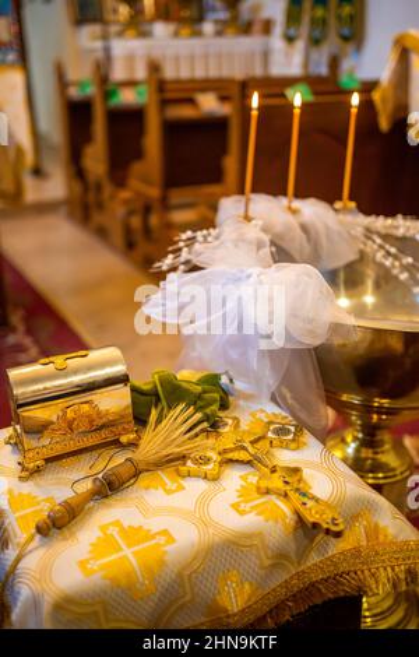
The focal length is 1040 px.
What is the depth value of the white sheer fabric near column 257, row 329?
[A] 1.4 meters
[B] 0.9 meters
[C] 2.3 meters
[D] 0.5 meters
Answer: A
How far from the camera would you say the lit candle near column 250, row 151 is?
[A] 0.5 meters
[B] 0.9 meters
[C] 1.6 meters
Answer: C
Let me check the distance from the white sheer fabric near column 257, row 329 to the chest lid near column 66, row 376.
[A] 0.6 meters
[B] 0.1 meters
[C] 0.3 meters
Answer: C
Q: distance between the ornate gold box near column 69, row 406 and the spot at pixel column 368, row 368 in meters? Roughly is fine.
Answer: 0.5 meters
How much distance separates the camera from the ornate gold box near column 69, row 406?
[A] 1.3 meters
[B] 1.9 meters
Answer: A
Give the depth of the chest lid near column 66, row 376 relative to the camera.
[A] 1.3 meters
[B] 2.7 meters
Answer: A
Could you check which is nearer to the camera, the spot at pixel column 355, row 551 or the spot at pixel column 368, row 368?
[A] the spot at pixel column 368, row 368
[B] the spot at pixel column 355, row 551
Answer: B
